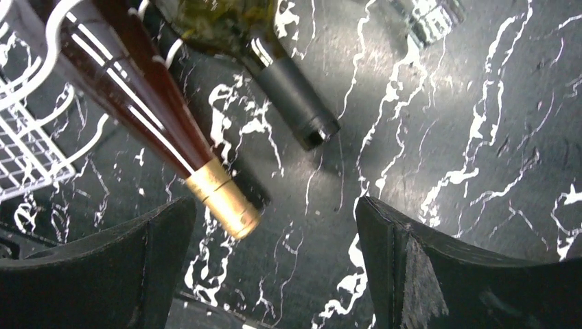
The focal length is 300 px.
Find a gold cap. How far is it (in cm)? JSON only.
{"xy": [211, 184], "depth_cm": 21.9}
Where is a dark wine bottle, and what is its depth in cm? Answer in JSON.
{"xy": [225, 27], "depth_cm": 17.3}
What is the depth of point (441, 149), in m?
0.222
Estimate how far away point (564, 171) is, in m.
0.210
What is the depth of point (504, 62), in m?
0.201
